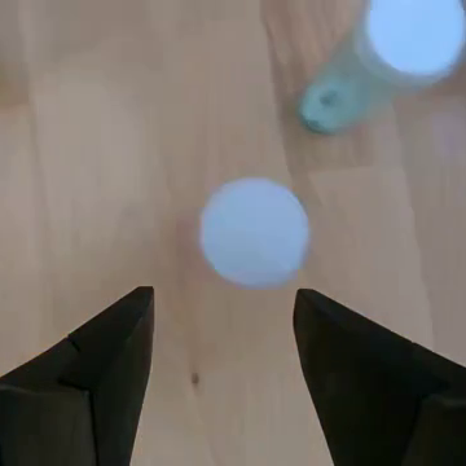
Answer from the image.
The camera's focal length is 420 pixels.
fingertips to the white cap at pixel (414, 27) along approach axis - 1.9 cm.
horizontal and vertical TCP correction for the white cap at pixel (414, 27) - 4.7 cm to the right / 6.9 cm up.
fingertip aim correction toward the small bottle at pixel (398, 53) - 4.2 cm to the right / 6.3 cm up.
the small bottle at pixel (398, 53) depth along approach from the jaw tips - 1.6 cm.
